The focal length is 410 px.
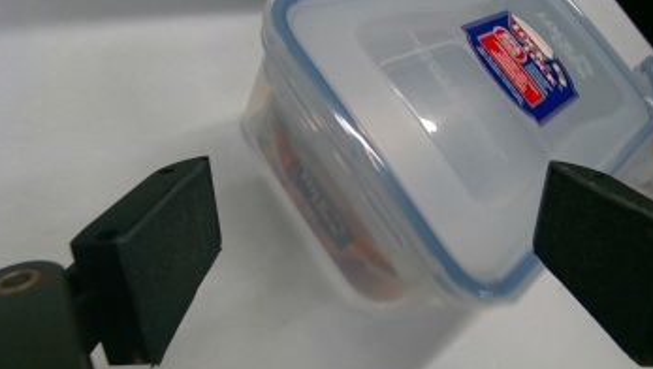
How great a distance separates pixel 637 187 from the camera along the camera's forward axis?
287 millimetres

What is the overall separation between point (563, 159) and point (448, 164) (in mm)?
58

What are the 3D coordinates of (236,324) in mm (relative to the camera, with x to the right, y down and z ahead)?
(-33, 51, 150)

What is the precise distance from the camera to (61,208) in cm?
14.6

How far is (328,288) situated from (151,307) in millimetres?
103

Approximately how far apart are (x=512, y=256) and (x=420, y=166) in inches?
1.59

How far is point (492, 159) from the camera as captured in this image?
0.138m

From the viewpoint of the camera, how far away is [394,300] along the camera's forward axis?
0.563 ft

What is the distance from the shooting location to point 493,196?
0.430 feet

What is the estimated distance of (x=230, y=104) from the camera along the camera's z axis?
191 millimetres

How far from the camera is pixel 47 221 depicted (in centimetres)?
14.3

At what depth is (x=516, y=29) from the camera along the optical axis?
17.8cm

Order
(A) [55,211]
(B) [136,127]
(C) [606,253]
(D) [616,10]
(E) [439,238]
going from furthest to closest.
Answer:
(D) [616,10] → (B) [136,127] → (A) [55,211] → (E) [439,238] → (C) [606,253]

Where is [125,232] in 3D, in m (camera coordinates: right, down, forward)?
(-0.033, 0.008, 0.068)

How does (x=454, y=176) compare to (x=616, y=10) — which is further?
(x=616, y=10)

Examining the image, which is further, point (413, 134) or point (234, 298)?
point (234, 298)

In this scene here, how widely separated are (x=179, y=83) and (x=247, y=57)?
38mm

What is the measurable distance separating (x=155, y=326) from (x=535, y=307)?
198 mm

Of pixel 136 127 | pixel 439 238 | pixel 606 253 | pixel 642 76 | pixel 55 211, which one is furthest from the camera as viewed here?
pixel 642 76

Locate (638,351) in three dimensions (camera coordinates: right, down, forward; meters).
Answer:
(0.057, 0.030, 0.070)

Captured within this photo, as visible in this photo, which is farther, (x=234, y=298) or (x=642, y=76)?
(x=642, y=76)

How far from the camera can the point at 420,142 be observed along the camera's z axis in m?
0.130
